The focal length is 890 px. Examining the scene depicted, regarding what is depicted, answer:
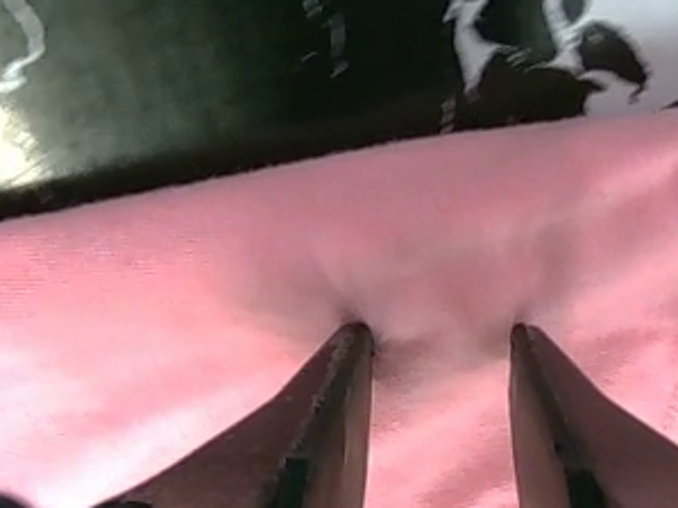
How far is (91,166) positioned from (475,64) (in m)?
0.058

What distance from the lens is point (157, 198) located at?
13.4 centimetres

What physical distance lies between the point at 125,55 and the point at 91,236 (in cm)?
2.7

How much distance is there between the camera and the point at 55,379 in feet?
0.480

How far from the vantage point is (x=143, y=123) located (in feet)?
0.430

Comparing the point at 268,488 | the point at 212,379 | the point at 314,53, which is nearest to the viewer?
the point at 268,488

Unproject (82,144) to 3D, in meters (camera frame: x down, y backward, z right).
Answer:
(-0.016, -0.132, -0.036)

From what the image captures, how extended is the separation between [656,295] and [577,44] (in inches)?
1.72

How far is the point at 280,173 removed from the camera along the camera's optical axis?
13.4 cm

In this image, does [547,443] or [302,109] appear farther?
[302,109]

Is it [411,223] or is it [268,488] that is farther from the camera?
[411,223]

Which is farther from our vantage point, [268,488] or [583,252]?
[583,252]

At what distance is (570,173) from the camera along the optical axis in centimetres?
13.0

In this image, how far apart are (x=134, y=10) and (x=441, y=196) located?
5.0 cm

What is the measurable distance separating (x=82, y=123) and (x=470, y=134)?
5.6cm

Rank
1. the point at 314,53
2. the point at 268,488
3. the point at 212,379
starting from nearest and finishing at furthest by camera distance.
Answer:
the point at 268,488 → the point at 314,53 → the point at 212,379

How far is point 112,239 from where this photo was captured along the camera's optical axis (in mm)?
135

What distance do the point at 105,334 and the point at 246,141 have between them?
0.037m

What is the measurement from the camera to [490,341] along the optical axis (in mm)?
146

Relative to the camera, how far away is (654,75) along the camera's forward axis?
133 millimetres

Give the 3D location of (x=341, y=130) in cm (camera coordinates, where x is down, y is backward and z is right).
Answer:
(-1.9, -13.4, 0.1)

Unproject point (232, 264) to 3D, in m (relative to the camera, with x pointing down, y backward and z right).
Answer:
(0.001, -0.137, -0.016)

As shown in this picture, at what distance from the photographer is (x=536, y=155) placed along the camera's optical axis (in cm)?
13.0
